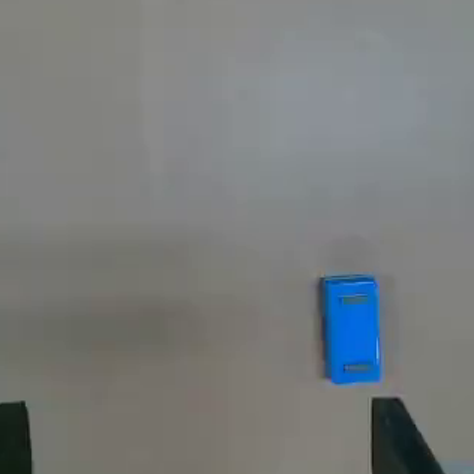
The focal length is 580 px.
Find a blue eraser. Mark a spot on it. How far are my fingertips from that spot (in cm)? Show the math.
Where the fingertips would meet: at (205, 402), depth: about 15.6 cm
Blue eraser: at (350, 297), depth: about 59.7 cm
Forward = object depth - fingertip depth = 59.7 - 15.6 = 44.1 cm
Right of the fingertips: about 12.4 cm
Down from the fingertips: about 4.7 cm
Straight-line distance = sqrt(forward^2 + right^2 + down^2) = sqrt(44.1^2 + 12.4^2 + 4.7^2) = 46.1 cm
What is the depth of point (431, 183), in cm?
62.3
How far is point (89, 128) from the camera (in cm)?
61.5
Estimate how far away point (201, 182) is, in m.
0.620
